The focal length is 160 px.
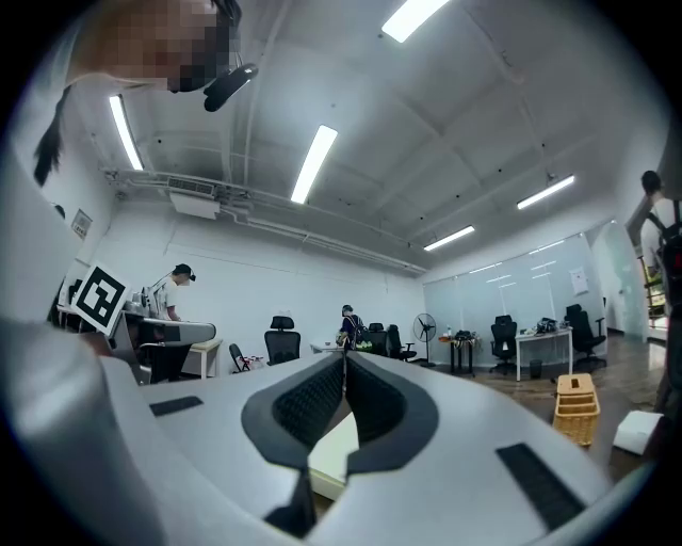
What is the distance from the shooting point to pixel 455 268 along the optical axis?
388.5 centimetres

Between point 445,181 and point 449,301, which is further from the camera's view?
point 449,301

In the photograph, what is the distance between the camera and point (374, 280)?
4.17 m

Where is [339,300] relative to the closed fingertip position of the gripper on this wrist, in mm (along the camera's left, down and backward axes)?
(96, 544, -3437)

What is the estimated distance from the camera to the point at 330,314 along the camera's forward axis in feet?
11.02

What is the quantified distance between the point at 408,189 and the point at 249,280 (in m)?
3.66

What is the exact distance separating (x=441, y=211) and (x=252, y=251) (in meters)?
4.31

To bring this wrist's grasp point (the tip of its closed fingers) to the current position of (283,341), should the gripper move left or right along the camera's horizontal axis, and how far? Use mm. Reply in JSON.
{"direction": "left", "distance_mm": 786}

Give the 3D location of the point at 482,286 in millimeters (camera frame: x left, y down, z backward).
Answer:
(-3296, 309, -3154)

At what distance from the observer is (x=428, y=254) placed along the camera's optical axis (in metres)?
4.76

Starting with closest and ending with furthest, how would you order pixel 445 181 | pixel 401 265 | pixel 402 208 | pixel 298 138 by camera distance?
pixel 298 138, pixel 445 181, pixel 402 208, pixel 401 265

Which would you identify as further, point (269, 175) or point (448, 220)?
point (448, 220)

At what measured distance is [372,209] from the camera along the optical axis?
3439 millimetres

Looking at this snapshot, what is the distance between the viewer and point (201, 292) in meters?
2.29

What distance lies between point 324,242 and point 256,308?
1842 millimetres

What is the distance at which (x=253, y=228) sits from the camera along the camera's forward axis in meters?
3.04

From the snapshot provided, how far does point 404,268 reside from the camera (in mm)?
4437

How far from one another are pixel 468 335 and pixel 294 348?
3323mm

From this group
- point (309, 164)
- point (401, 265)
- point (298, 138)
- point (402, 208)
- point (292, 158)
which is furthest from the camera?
point (401, 265)

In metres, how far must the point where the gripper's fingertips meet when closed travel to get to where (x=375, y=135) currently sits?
2.95

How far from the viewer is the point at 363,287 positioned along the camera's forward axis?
3.95 m

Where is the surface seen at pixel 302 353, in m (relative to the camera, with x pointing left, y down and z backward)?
(0.801, 1.532, -2.846)

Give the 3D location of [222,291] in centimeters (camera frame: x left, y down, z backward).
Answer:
(217.6, 32.7, -247.3)

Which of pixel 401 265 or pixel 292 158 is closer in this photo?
pixel 292 158

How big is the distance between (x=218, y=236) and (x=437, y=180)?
4461 mm

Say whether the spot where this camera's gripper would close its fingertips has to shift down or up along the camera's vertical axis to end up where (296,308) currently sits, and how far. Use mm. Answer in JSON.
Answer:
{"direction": "down", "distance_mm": 641}

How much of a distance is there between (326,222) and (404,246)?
2.57 metres
